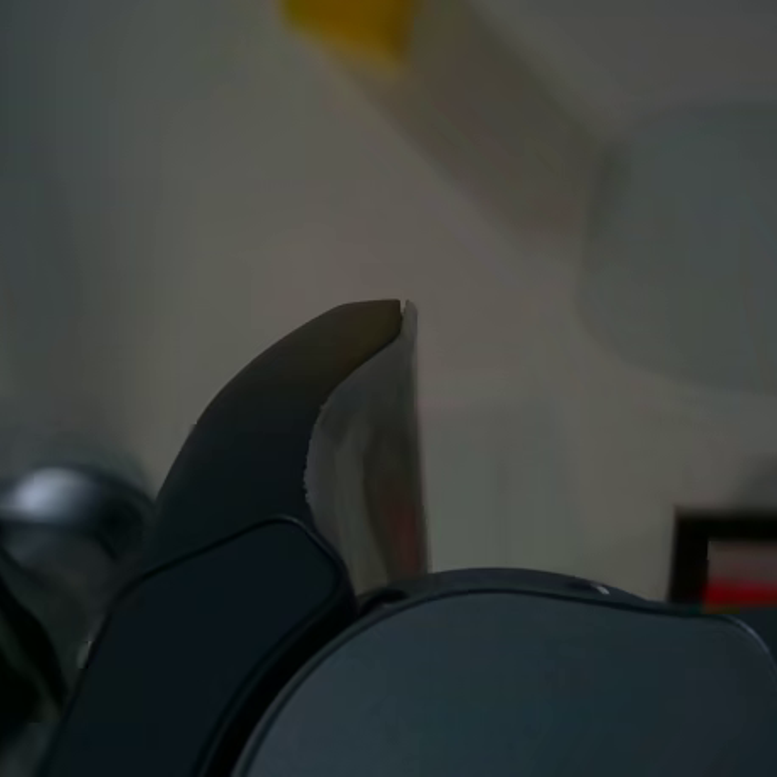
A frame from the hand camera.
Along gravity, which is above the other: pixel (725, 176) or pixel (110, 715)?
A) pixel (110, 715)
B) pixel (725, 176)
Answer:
A
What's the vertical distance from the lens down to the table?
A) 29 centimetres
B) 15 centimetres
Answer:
A
